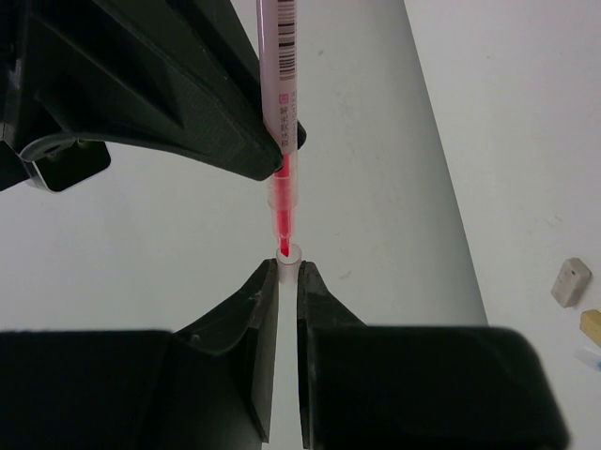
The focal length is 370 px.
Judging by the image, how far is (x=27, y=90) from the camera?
124mm

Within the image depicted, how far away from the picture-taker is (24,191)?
66.5 cm

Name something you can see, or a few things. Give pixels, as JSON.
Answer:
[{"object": "small clear cap", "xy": [288, 253]}]

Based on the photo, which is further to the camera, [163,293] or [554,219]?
[163,293]

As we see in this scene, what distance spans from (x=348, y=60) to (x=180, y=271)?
1.556ft

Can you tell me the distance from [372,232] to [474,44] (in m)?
0.34

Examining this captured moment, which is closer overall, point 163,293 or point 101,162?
point 101,162

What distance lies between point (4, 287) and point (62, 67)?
75.1 cm

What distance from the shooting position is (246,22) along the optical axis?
633 mm

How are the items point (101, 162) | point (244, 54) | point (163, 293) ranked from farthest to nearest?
point (163, 293)
point (101, 162)
point (244, 54)

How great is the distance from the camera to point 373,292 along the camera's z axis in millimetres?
664

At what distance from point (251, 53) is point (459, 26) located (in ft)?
1.30

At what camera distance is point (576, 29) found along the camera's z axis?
0.850 ft

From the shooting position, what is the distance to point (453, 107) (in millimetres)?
484

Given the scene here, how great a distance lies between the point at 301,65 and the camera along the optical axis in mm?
634

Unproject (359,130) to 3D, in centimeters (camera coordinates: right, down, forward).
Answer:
(9.7, -17.3, 63.8)

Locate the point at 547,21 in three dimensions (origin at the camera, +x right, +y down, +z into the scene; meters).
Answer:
(0.190, -0.163, 0.282)

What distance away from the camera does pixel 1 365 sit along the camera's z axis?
33mm
